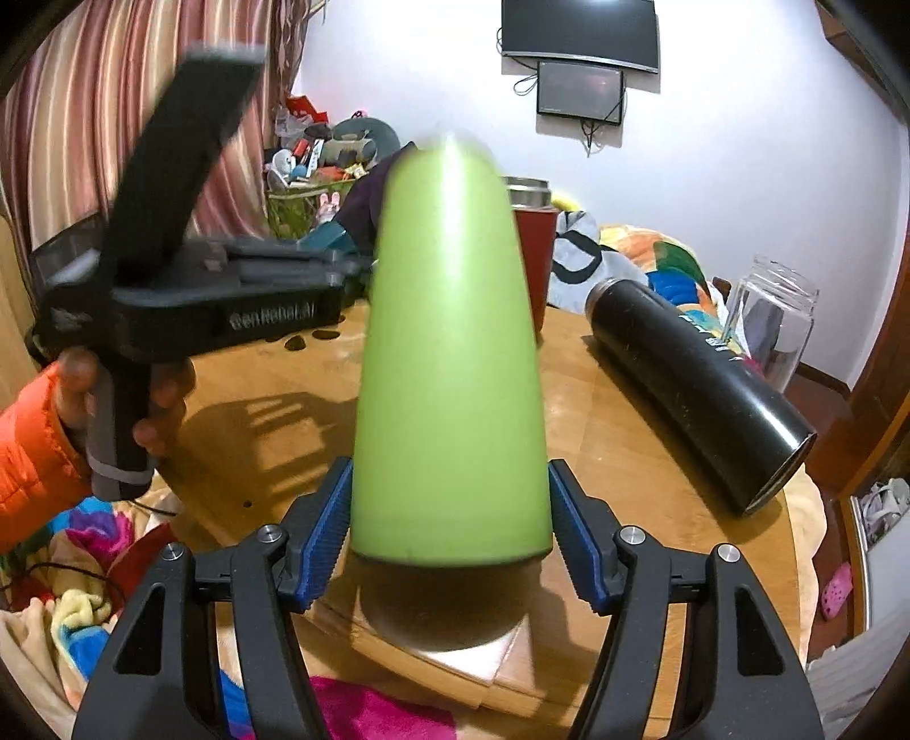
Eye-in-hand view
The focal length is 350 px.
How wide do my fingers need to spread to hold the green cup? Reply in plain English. The real width of the green cup is roughly 5.8 cm.
